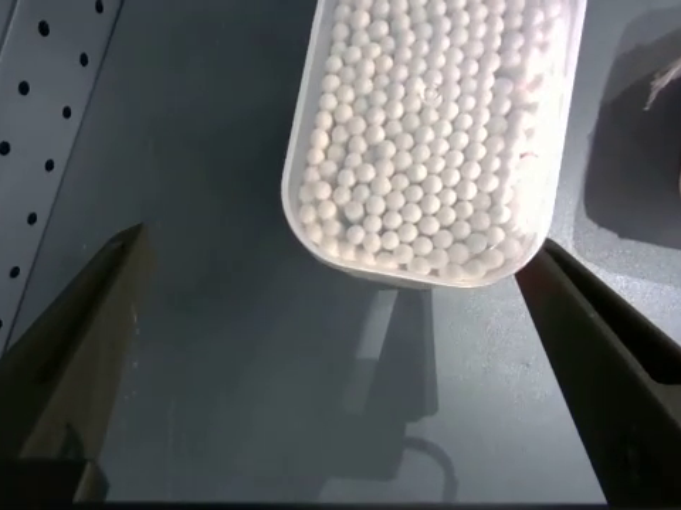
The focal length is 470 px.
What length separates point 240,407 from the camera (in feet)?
0.628

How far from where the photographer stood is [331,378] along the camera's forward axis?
0.189m

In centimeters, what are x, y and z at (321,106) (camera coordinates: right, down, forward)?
(-0.5, -3.6, 11.3)

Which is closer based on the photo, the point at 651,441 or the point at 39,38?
the point at 651,441

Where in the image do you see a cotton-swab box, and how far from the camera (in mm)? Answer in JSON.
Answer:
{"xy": [434, 135], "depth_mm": 114}

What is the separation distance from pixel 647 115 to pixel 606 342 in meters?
0.138

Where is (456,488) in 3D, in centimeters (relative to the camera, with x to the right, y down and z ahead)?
(4.3, 8.8, 18.0)

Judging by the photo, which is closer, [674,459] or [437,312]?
[674,459]

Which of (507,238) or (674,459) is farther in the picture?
(507,238)

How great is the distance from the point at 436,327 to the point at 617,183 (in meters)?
0.087

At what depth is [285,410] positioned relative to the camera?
0.621 feet

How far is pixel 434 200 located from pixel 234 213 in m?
0.112

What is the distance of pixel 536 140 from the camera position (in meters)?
0.113

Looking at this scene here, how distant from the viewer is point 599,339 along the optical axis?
93mm

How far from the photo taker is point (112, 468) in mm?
195

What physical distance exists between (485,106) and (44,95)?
17.6 cm

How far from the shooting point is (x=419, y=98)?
0.114 meters

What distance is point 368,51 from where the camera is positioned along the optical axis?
0.375 ft
